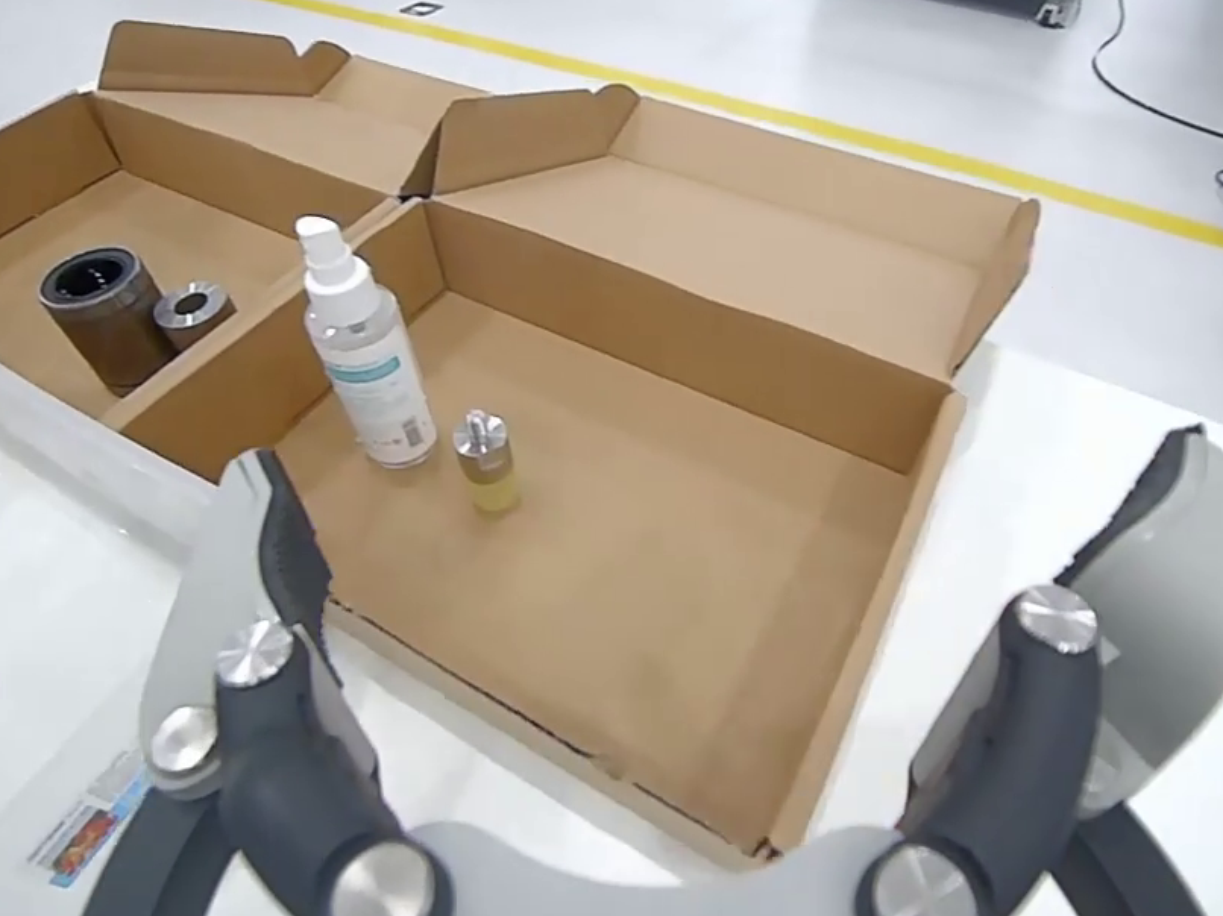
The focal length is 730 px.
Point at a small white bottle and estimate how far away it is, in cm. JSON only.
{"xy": [357, 329], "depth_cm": 31.0}
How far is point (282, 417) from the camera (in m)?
0.385
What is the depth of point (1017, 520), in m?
0.361
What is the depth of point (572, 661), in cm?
30.7
